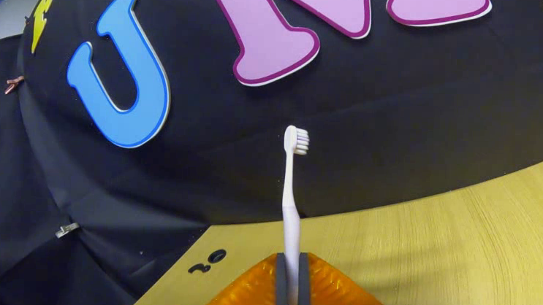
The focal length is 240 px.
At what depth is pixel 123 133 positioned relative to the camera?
1.331 ft

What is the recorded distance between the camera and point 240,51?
276mm

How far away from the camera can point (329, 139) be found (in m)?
0.334

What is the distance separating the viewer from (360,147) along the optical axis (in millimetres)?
331

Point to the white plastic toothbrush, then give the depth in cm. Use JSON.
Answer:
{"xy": [289, 211], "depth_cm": 14.1}

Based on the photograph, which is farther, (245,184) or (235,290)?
(245,184)

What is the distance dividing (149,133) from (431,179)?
1.693ft

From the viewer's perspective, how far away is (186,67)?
310 mm

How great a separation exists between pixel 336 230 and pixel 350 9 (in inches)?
16.16

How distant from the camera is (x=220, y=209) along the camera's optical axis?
1.724 feet

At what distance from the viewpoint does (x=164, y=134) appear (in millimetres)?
397

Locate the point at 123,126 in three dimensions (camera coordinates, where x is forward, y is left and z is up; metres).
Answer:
(0.397, 0.294, 0.058)

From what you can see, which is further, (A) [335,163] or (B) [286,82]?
(A) [335,163]

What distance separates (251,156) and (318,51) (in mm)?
218

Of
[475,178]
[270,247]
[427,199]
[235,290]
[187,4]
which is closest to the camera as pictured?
[235,290]

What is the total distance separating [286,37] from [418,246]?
1.268ft

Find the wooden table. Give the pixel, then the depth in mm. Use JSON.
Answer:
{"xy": [471, 234], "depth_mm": 237}

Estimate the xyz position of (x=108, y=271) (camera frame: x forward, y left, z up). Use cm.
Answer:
(59.0, 60.0, -48.5)

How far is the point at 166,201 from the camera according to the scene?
20.50 inches
